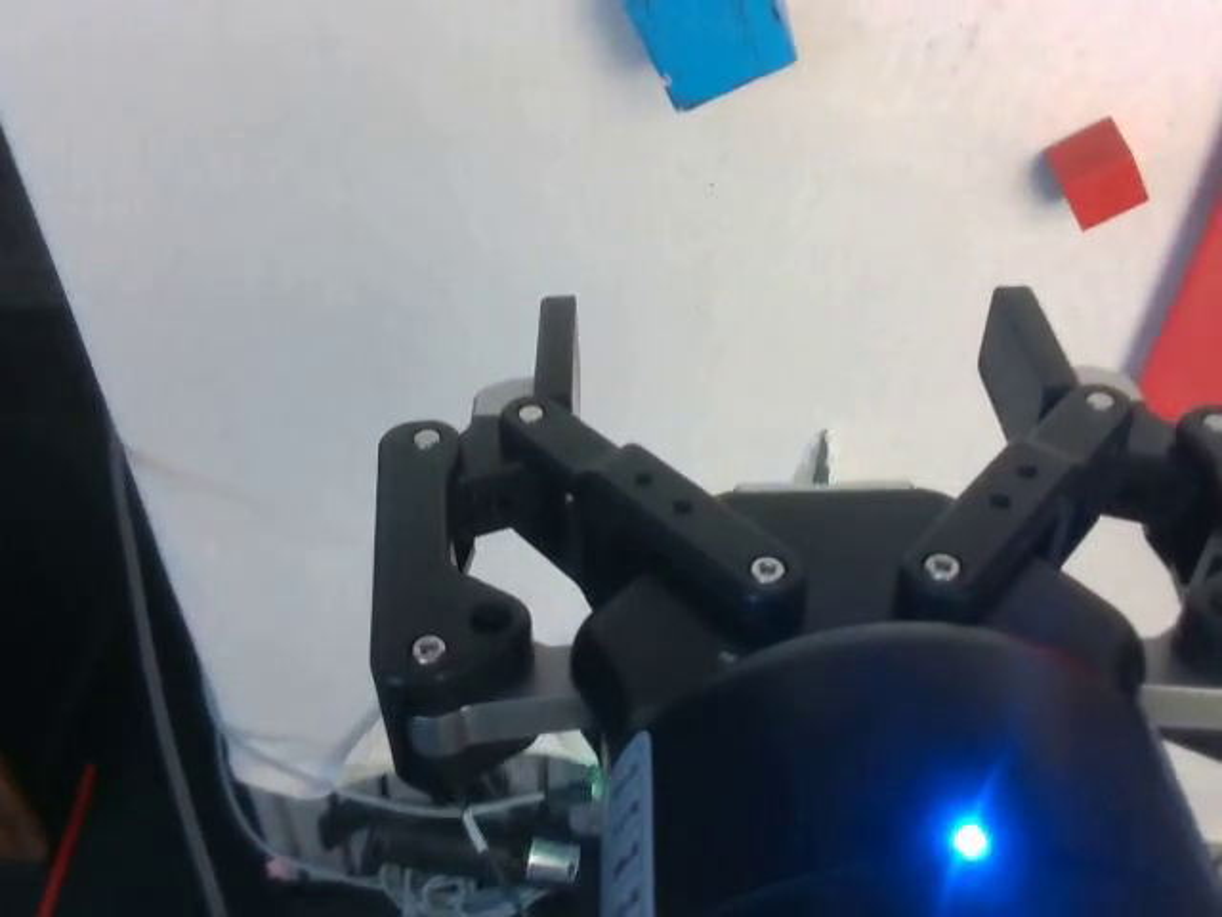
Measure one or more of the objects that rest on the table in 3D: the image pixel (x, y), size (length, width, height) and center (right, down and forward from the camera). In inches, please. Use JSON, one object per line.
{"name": "small red cube", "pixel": [1098, 176], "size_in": [1.1, 1.1, 1.1], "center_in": [8.0, -4.8, 19.6]}

